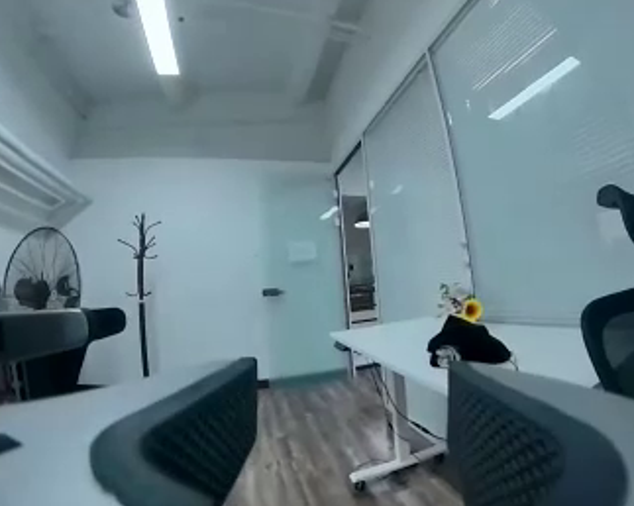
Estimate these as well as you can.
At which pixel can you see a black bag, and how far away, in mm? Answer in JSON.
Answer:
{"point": [470, 342], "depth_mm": 713}
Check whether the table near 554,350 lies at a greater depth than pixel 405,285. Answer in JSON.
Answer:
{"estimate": false}
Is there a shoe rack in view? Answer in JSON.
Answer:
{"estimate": false}
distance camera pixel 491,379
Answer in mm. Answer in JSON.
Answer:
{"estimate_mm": 72}
